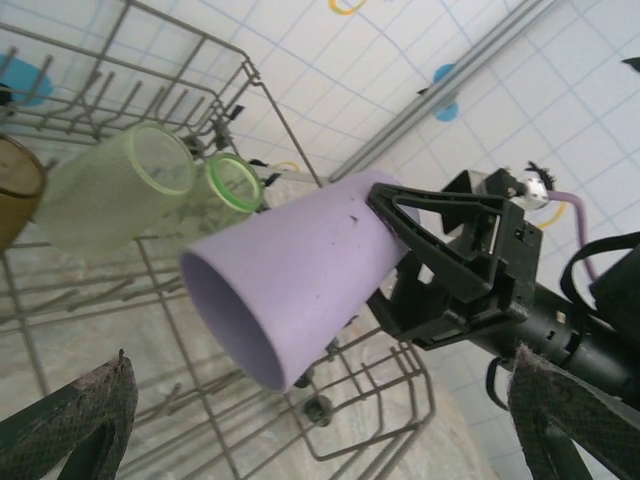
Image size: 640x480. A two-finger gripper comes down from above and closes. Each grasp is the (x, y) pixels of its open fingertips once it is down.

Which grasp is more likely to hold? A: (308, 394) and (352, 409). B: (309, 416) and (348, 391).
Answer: A

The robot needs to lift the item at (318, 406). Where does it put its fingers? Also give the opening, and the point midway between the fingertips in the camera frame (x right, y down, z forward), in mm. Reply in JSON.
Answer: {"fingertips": [[303, 388], [353, 421]], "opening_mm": 82, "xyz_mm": [13, 192, 460]}

